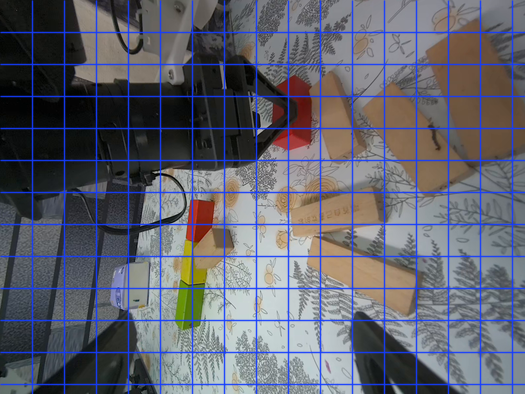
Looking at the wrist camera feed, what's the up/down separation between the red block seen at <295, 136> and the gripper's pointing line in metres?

up 0.043 m

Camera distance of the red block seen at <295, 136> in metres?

approx. 0.209 m

